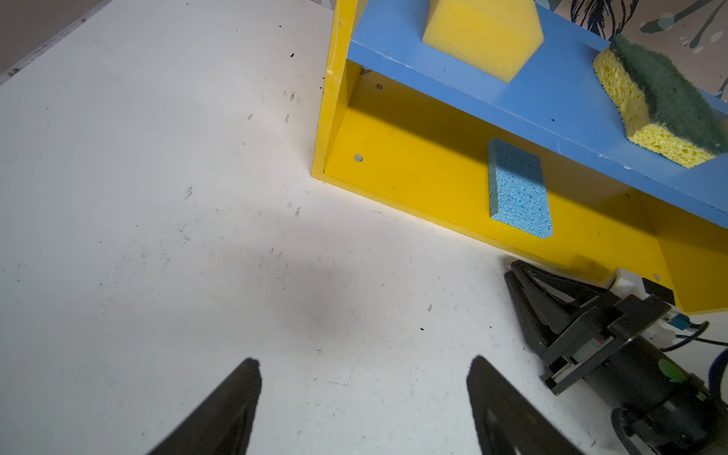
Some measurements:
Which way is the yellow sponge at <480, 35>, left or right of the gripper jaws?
right

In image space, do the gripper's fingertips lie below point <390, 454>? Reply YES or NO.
NO

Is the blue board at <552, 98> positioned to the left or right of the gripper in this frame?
right

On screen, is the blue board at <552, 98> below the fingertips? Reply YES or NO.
NO

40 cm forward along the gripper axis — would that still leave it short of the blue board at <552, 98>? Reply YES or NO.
NO

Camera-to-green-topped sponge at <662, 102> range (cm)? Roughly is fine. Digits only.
19

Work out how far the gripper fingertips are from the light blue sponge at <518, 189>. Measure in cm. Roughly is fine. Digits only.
31

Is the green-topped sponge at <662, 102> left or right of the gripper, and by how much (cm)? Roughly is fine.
right by 22

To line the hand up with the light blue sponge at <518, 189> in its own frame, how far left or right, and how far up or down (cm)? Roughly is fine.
right by 20, then down by 2

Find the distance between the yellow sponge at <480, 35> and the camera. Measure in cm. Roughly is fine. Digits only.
17

